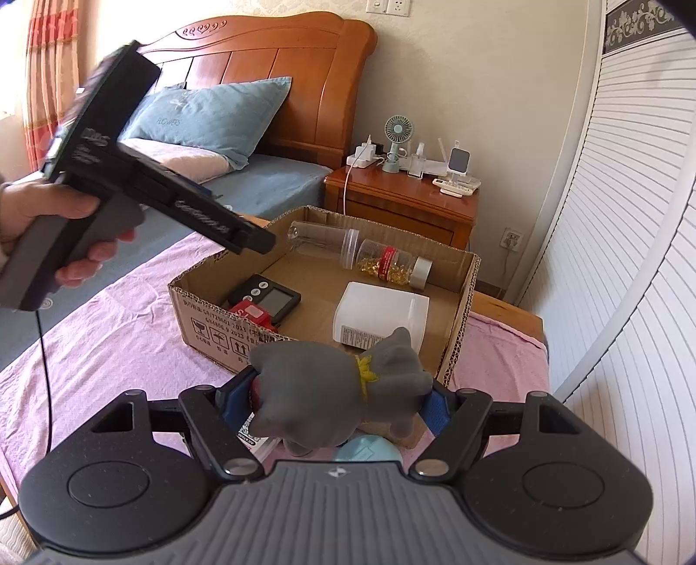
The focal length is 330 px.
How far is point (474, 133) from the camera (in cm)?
103.1
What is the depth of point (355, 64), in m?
0.92
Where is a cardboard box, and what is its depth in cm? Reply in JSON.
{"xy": [223, 336], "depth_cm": 26.5}
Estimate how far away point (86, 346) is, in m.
0.29
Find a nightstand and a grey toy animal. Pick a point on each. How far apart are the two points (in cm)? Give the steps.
Nightstand: at (407, 203), depth ≈ 90.1 cm
Grey toy animal: at (315, 391), depth ≈ 10.7 cm
Gap across the image ≈ 37.0 cm
Depth gap = 90.1 - 10.7 = 79.4 cm
Straight-line distance = √(gap across the image² + depth gap²) = √(37.0² + 79.4²) = 87.6 cm
